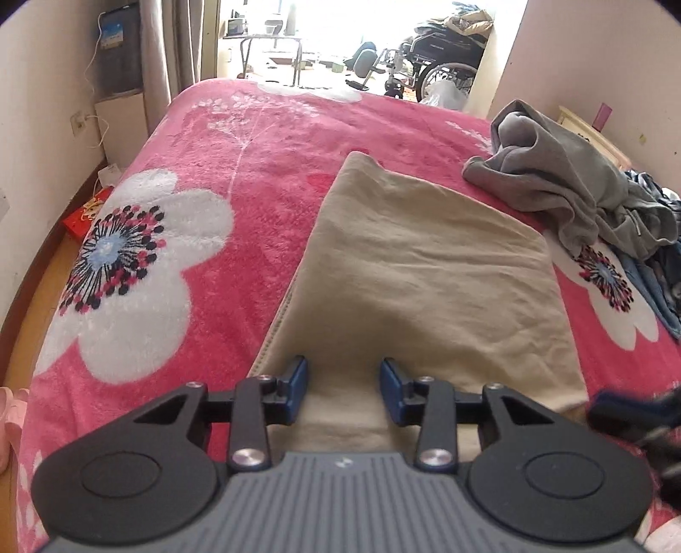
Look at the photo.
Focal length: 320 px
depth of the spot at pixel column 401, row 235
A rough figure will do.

The depth is 20 cm.

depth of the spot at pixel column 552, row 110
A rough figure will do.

133 cm or so.

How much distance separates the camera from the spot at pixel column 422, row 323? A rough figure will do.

Somewhere near 17 cm.

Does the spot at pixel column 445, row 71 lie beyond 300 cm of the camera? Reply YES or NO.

NO

